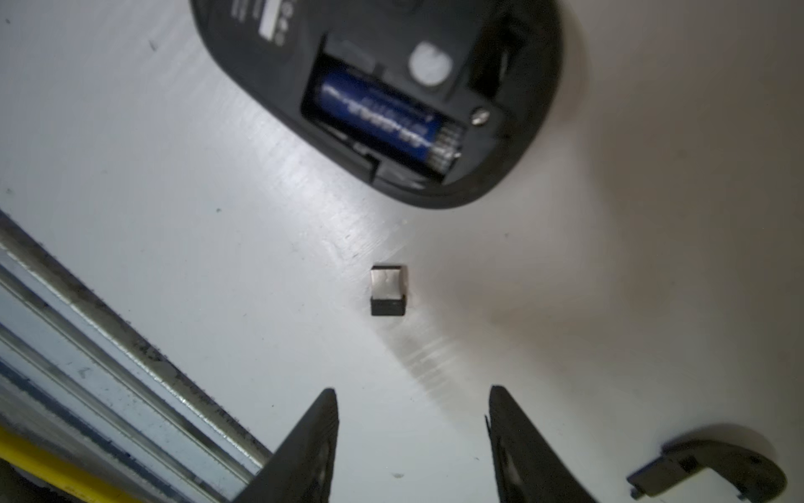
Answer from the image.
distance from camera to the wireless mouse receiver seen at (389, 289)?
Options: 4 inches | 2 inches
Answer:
4 inches
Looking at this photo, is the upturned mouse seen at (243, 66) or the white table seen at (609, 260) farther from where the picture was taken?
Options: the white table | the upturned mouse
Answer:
the white table
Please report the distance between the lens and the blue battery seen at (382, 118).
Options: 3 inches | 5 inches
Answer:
3 inches
